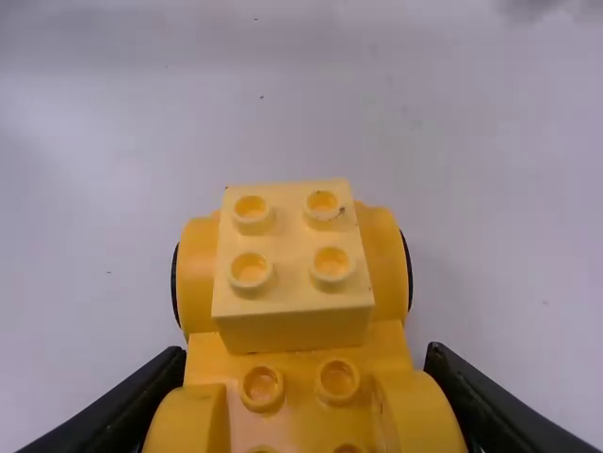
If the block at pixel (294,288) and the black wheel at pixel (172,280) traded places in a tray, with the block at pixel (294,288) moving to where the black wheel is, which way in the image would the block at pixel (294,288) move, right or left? left
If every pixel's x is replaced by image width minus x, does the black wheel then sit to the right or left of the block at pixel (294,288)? right
